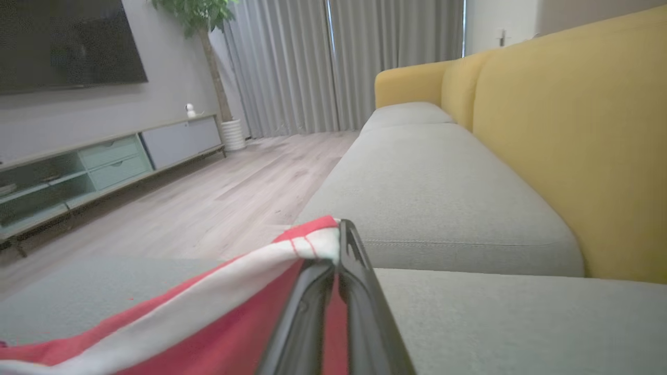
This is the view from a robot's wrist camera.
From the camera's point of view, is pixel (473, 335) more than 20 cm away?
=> yep
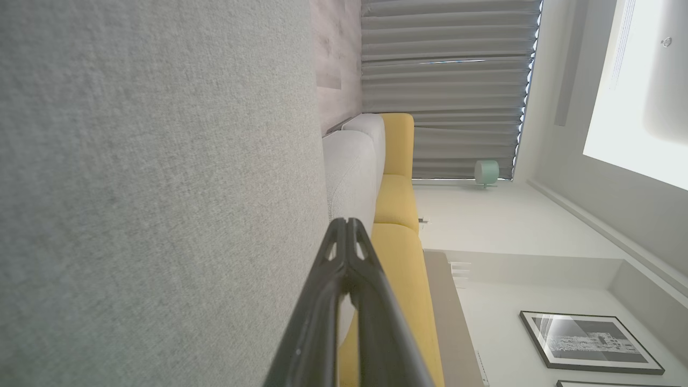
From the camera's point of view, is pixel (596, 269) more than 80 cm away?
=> yep
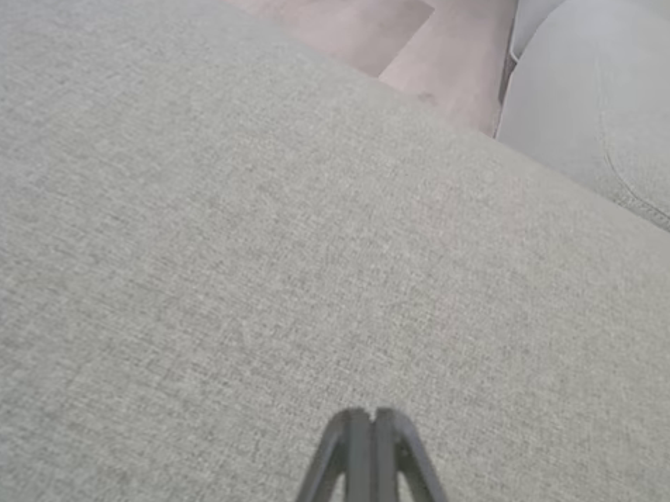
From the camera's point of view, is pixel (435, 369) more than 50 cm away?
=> nope
